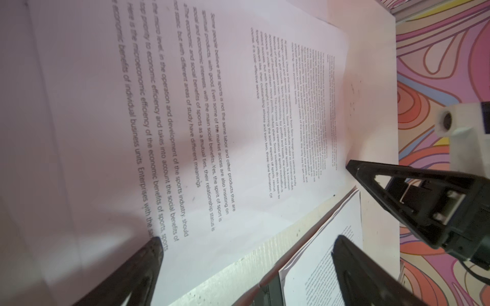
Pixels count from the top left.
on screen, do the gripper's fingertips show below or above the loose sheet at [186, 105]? Below.
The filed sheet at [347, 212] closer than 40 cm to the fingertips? Yes.
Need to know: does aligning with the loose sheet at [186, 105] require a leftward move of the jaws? Yes.
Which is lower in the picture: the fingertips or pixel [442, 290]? Pixel [442, 290].
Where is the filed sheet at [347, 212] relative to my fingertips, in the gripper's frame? Right 16.5 cm, down 12.0 cm and forward 14.2 cm.
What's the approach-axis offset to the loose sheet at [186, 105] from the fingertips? 5.5 cm.
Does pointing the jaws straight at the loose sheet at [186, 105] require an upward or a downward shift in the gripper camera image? Up.
